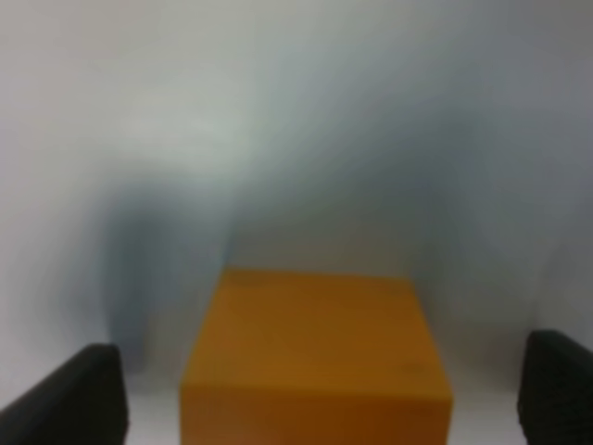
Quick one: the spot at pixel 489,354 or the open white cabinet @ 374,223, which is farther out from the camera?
not visible

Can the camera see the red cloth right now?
no

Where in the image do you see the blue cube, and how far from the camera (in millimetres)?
not found

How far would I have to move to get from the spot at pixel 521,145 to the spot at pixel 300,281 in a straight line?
about 55 millimeters

